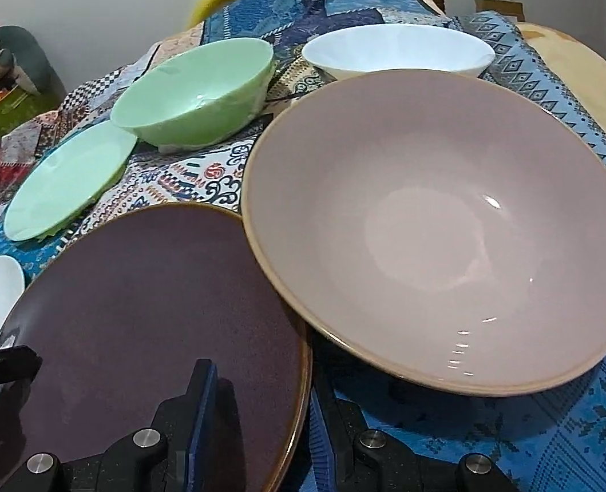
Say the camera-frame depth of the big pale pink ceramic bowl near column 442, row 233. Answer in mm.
I'd say 161 millimeters.
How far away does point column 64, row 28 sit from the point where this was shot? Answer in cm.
Approximately 116.4 centimeters.
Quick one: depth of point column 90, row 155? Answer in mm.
It's roughly 343 millimeters from the lens.
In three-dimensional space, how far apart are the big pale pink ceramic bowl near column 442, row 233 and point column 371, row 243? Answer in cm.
It's about 3.6 centimeters.
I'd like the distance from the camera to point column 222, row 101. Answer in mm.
That's 223 millimeters.
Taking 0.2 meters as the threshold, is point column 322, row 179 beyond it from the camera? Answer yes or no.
No.
